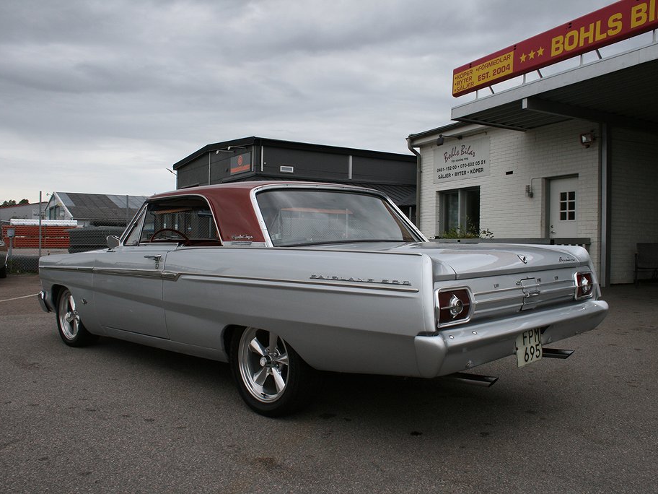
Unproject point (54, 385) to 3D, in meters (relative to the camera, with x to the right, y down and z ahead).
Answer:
(-1.98, 1.00, 4.32)

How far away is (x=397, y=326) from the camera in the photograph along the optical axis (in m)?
2.76

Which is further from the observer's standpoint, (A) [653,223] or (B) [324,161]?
(B) [324,161]

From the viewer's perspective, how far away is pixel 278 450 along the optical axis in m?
3.05

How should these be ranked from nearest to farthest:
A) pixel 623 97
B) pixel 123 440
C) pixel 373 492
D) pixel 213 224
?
pixel 373 492
pixel 123 440
pixel 213 224
pixel 623 97

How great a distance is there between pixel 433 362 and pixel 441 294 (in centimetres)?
32

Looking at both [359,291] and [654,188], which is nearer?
[359,291]

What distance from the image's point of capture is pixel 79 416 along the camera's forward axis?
3595 millimetres

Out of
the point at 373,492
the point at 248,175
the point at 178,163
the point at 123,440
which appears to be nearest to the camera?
the point at 373,492

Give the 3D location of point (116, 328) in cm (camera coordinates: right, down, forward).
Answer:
(-171, 66, 481)

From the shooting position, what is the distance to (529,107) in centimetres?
1017

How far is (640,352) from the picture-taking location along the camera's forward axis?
212 inches

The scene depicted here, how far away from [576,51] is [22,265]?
1474cm

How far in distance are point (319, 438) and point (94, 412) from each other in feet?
4.85

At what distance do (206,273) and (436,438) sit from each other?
173 centimetres

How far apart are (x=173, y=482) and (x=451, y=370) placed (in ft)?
4.47

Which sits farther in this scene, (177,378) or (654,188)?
(654,188)

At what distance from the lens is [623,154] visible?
36.9 feet

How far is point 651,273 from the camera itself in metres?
11.8

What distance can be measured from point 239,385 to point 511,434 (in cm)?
164

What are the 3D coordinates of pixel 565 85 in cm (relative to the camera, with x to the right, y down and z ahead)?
(378, -258, 941)

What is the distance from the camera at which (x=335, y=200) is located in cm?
436

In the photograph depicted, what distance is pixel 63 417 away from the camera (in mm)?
3581
